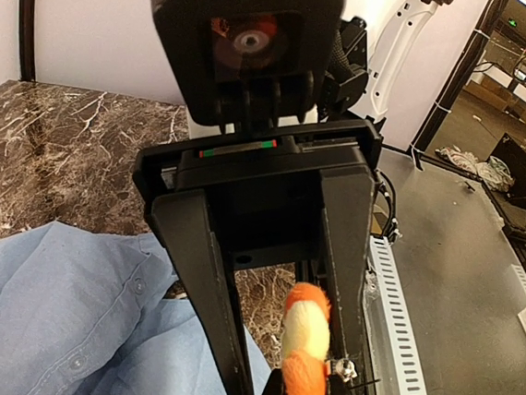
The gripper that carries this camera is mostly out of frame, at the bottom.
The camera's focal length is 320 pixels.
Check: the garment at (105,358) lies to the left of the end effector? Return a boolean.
True
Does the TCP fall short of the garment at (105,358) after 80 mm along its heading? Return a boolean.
False
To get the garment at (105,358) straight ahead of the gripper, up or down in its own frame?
Down
